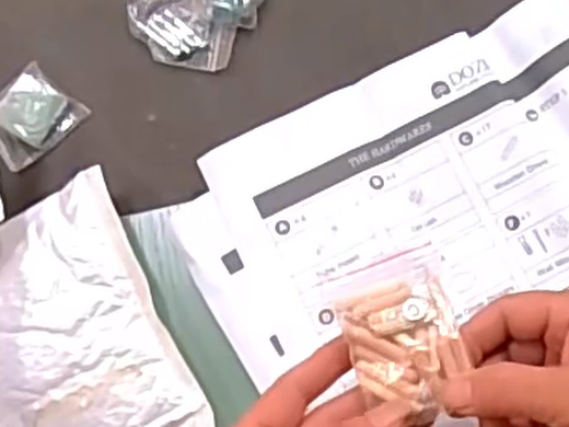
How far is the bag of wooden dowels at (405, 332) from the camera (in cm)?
38.5
